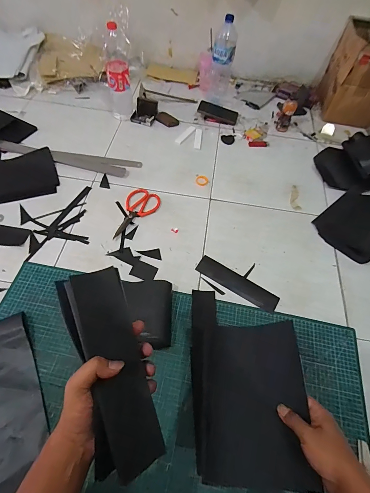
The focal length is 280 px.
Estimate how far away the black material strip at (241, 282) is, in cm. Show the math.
Edge pixels: (199, 261), (276, 306)
Physical span ≈ 24.7 cm
Apparent span = sqrt((276 - 199)^2 + (306 - 261)^2) = 89 px
Depth = focal length * physical span / apparent span = 280 * 24.7 / 89 = 77.7 cm
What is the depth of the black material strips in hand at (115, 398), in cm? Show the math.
Edge pixels: (90, 272), (133, 480)
Physical span ≈ 26.0 cm
Apparent span = sqrt((133 - 90)^2 + (480 - 272)^2) = 212 px
Depth = focal length * physical span / apparent span = 280 * 26.0 / 212 = 34.3 cm
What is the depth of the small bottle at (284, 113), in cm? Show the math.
Edge pixels: (292, 99), (278, 131)
Physical span ≈ 14.1 cm
Apparent span = sqrt((292 - 278)^2 + (131 - 99)^2) = 35 px
Depth = focal length * physical span / apparent span = 280 * 14.1 / 35 = 112.8 cm
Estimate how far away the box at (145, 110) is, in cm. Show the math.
Edge pixels: (148, 98), (141, 124)
Physical span ≈ 10.9 cm
Apparent span = sqrt((148 - 141)^2 + (124 - 98)^2) = 27 px
Depth = focal length * physical span / apparent span = 280 * 10.9 / 27 = 113.0 cm
